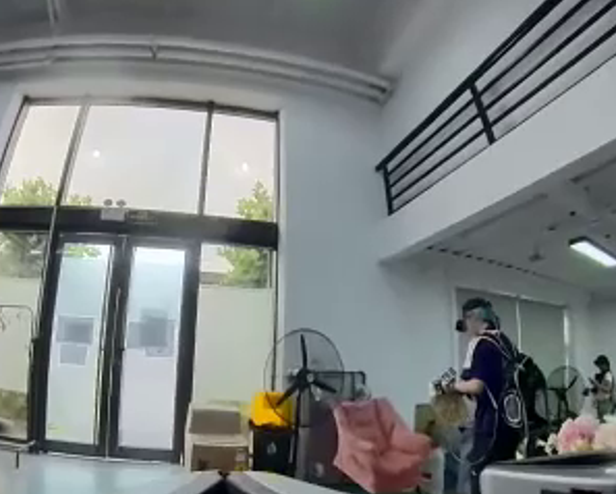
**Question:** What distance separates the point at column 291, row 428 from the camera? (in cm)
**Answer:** 251 cm

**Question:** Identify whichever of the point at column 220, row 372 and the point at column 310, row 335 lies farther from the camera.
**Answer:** the point at column 220, row 372

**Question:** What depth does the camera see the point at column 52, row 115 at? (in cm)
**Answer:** 325 cm

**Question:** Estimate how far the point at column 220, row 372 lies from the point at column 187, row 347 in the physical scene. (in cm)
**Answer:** 45 cm

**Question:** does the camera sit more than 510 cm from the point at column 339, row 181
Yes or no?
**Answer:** no

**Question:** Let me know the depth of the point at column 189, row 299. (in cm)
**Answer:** 313 cm

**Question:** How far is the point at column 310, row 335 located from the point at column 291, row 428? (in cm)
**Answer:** 89 cm

